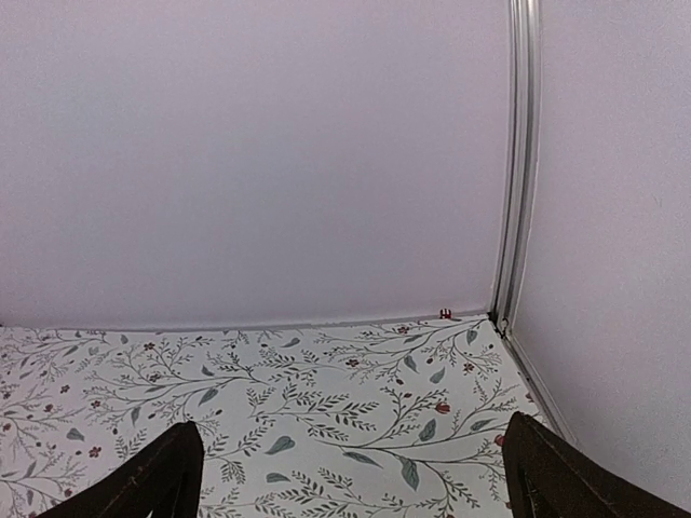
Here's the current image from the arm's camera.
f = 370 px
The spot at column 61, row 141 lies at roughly 40.4 centimeters from the camera.
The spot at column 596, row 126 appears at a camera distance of 28.5 centimeters.
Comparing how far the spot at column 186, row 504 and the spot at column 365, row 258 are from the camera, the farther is the spot at column 365, row 258.
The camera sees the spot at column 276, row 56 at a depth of 38.5 centimeters.
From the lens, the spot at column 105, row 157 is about 42.1 centimeters away.
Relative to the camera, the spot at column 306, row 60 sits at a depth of 39.0 centimeters.
